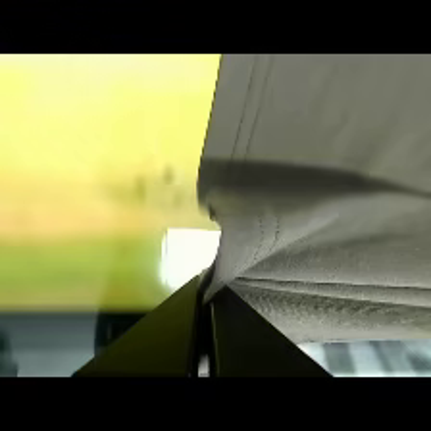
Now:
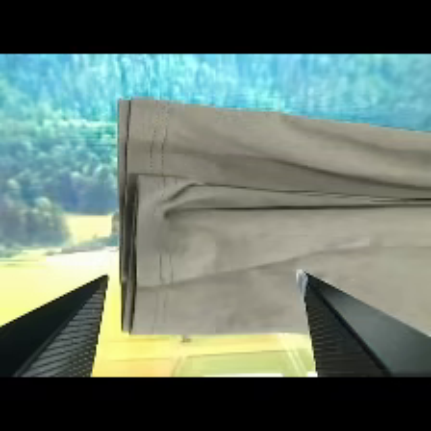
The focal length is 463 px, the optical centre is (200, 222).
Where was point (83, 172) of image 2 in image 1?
out of view
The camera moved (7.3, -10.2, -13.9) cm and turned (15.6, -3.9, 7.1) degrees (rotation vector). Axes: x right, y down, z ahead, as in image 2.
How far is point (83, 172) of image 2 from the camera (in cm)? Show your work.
Match in image 1: out of view, so can't triangulate
Depth ≈ 28.9 cm
